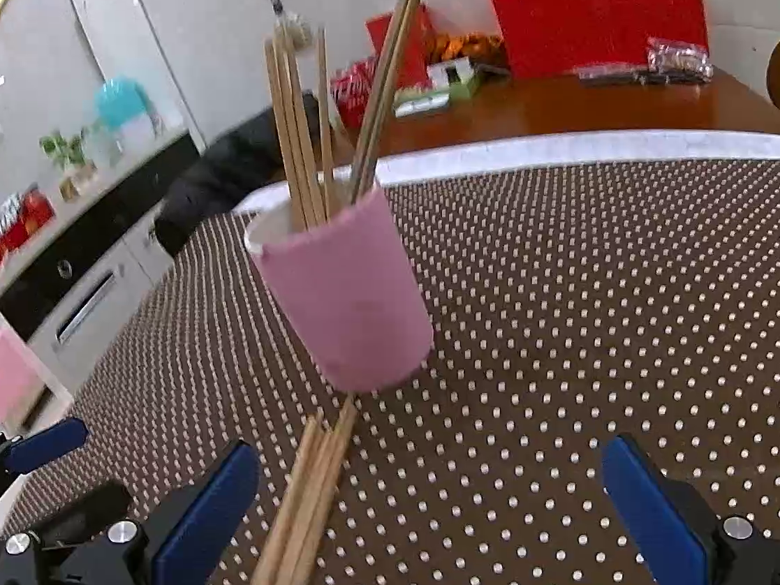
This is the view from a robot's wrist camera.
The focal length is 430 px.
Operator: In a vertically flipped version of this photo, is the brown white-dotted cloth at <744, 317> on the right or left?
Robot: right
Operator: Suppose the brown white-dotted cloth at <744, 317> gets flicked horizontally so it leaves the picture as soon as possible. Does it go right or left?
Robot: right
